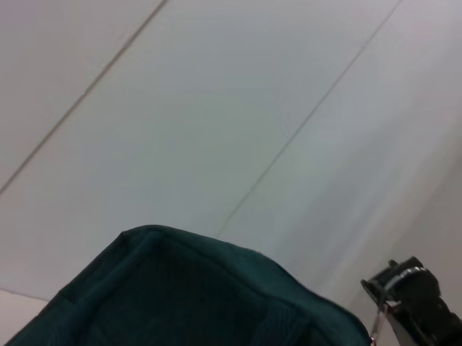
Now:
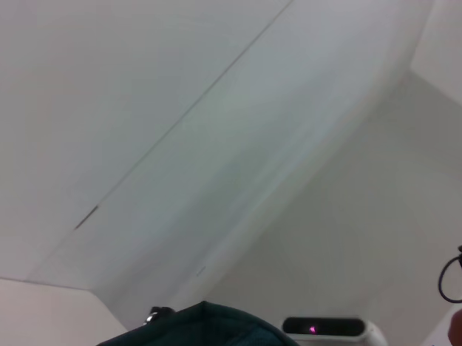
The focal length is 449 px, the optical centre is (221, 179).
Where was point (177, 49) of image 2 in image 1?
[256, 112]
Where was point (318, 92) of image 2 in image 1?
[395, 137]
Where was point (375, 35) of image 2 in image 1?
[445, 78]
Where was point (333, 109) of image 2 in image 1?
[415, 153]
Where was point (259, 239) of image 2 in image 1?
[361, 295]
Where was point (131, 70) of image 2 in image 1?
[222, 133]
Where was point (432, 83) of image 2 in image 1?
out of view
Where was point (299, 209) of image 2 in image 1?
[399, 260]
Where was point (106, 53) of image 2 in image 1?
[202, 121]
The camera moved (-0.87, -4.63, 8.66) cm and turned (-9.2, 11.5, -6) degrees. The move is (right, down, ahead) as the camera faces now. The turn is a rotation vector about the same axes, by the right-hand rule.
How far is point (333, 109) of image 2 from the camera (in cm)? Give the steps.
In image 1: (415, 153)
Lens distortion: small
Corrected for the turn = (415, 153) rotated by (9.2, -11.5, 6) degrees = (323, 98)
Shift in y = 98 - 109 = -11 px
Pixels from centre = 98 - 179 = -81 px
Depth = (focal length · move down - pixels from centre · move ahead) / shift = (449 · (-4.63) - (-81) · 8.66) / (-11) = (-2078.87 - (-701.46)) / (-11) = -1377.41 / (-11) = 125.2 cm
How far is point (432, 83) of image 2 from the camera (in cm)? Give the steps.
In image 1: out of view, so can't triangulate
Depth by eye ≈ 168.4 cm
